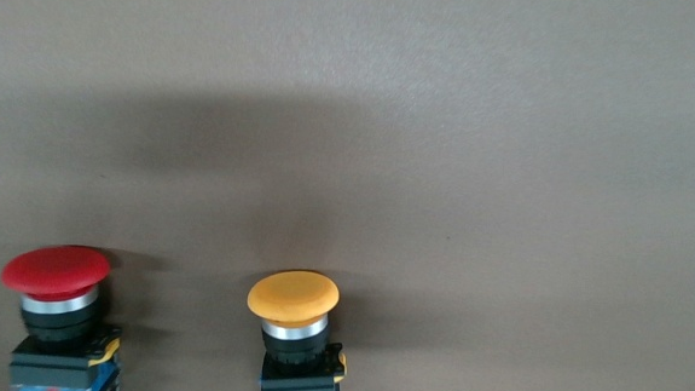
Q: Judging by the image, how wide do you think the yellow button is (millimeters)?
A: 38
